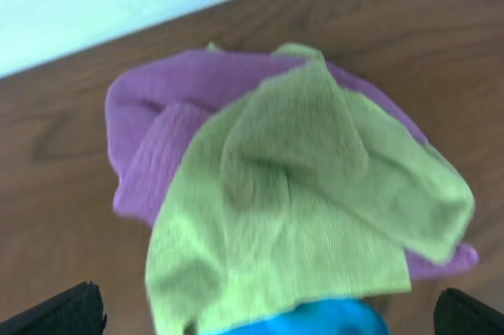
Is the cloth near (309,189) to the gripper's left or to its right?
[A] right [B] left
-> [A]
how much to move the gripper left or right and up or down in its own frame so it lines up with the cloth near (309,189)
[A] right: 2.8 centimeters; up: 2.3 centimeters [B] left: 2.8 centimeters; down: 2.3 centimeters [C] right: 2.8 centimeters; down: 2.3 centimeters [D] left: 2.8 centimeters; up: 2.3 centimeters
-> [C]
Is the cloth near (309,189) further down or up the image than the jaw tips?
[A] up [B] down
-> [A]
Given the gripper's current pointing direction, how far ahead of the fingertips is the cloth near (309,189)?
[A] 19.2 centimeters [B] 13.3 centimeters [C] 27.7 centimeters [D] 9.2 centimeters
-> [B]
